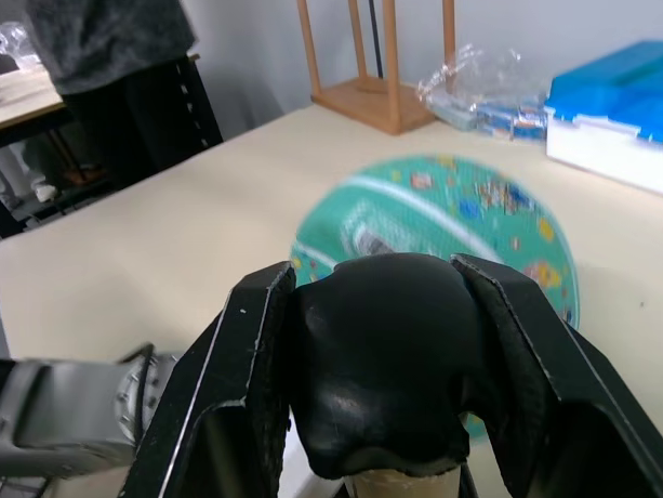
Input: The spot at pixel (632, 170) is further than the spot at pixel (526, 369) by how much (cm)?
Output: approximately 37.3cm
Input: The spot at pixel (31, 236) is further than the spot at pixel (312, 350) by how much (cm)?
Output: approximately 59.0cm
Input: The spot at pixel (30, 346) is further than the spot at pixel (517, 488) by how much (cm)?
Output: approximately 36.4cm
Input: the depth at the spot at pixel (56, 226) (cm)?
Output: approximately 67.4cm
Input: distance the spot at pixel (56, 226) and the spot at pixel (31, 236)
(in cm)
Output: approximately 3.8cm
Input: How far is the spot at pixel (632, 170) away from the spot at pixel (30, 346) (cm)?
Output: approximately 64.9cm
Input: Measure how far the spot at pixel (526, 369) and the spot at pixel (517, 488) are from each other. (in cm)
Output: approximately 2.1cm
